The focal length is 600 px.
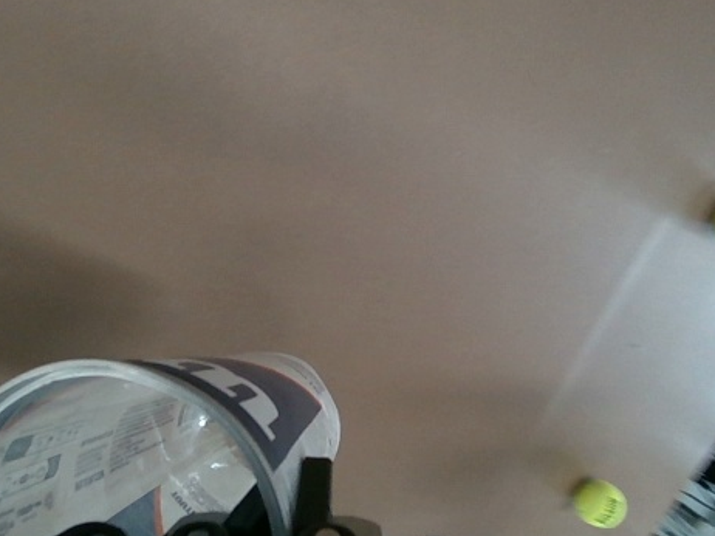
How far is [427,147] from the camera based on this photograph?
1.439ft

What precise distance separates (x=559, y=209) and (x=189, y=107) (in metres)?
0.370

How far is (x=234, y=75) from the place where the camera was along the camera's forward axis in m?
0.333

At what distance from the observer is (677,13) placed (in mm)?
533

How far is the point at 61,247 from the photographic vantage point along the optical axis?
32.0 centimetres

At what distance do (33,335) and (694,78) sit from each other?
0.614 meters

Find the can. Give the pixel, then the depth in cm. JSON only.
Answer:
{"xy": [96, 450], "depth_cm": 17.9}

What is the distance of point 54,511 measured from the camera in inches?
6.33

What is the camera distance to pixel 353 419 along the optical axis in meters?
0.532

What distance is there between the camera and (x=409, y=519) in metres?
0.673

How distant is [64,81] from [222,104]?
3.28 inches

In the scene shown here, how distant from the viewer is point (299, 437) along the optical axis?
0.155 meters

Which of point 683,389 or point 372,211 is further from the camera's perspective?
point 683,389

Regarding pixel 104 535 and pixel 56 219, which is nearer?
pixel 104 535

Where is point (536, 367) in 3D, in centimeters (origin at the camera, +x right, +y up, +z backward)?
(20.0, -11.2, -67.8)

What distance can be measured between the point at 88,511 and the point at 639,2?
0.534 metres

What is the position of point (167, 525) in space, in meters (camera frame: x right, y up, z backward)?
(-0.059, -0.080, -0.180)

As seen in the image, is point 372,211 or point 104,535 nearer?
point 104,535
